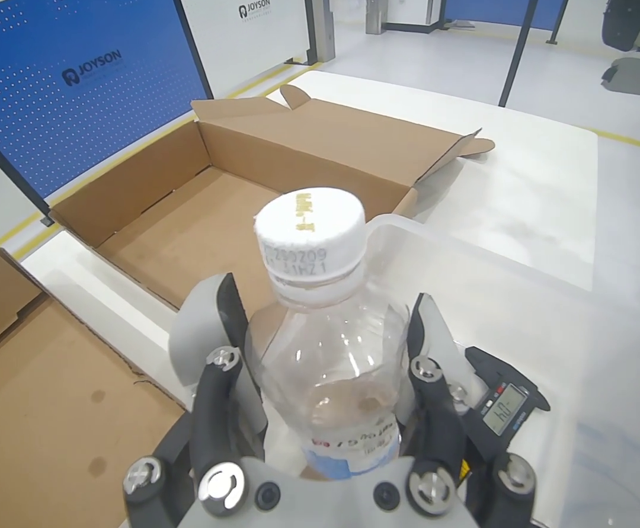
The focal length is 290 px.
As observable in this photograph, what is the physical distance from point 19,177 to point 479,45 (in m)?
4.31

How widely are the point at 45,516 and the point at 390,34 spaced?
15.594ft

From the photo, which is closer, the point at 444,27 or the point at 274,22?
the point at 274,22

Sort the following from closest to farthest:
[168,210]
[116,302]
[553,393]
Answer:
[553,393]
[116,302]
[168,210]

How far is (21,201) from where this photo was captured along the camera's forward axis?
1670 millimetres

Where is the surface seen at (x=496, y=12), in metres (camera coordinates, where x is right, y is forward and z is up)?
(2.111, 3.394, 3.036)

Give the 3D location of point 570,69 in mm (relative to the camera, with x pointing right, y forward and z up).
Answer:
(2419, 2651, 1900)

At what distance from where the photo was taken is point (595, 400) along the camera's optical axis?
18.6 cm

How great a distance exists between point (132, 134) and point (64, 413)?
2.41m

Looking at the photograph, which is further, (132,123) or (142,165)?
(132,123)

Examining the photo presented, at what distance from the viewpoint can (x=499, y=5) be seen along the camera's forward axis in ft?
10.91

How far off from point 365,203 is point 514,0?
470.7 centimetres

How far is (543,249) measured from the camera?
1.004ft

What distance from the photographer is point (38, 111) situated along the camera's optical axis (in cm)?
159.2

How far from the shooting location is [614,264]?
3.835 ft

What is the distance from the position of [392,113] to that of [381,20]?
14.252ft

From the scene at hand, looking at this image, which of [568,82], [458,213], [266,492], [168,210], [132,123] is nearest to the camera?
[266,492]

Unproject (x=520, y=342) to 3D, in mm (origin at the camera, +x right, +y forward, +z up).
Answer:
(152, 203, -59)

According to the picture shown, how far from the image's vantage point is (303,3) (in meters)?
2.85

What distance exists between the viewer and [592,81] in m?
2.47

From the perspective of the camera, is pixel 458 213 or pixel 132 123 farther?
pixel 132 123

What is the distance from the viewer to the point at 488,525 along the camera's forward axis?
5.4 centimetres
